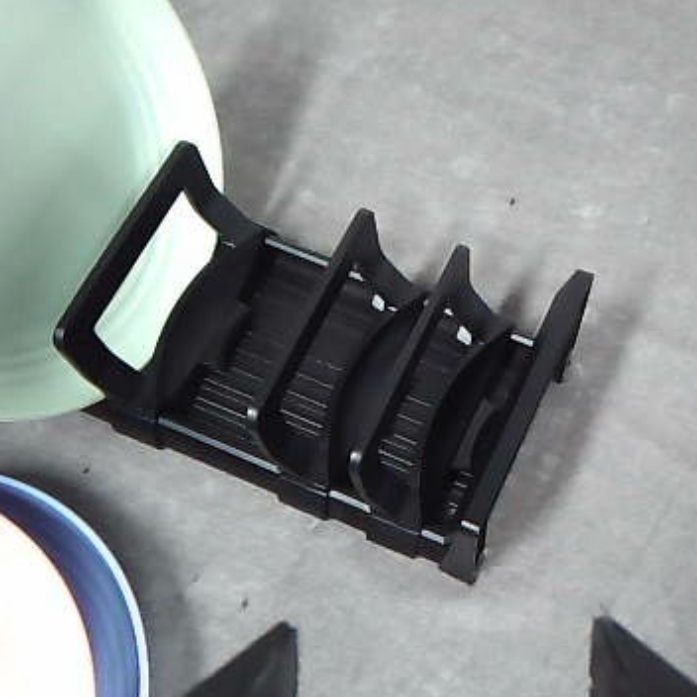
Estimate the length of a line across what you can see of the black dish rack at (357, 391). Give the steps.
Real span ≈ 17.9 cm
Opposite edges: (109, 246), (527, 427)
Span in pixels = sqrt((527 - 109)^2 + (427 - 246)^2) = 456 px
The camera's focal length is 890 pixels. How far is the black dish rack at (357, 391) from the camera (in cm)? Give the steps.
Depth = focal length * real span / span in pixels = 890 * 17.9 / 456 = 34.9 cm
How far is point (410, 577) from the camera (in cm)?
38.4
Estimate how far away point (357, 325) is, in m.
0.408
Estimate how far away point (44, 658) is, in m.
0.371
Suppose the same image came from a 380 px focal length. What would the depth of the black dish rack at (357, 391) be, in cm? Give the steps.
Depth = focal length * real span / span in pixels = 380 * 17.9 / 456 = 14.9 cm
